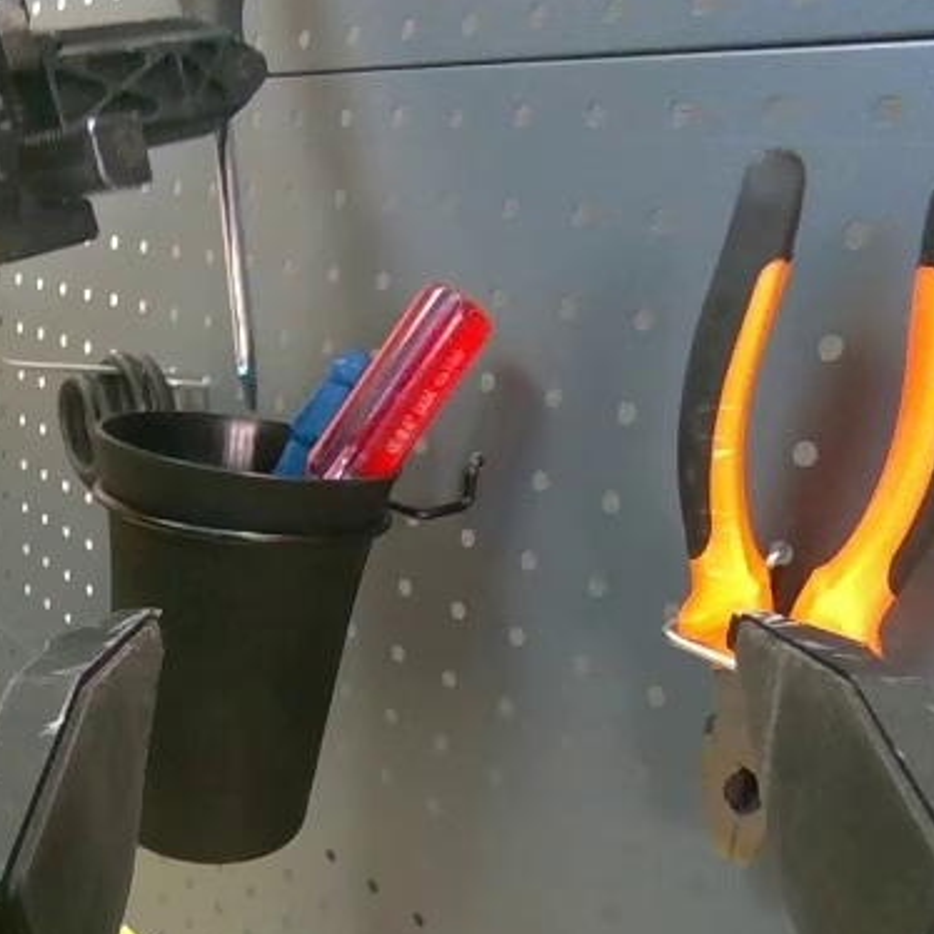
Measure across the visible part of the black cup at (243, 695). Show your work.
Real size ≈ 13.3 cm
Endpoints: (243, 420), (243, 860)
Apparent size = 860 − 420 = 440 px
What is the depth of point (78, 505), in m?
0.50
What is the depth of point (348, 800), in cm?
38.1
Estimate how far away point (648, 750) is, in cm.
27.9
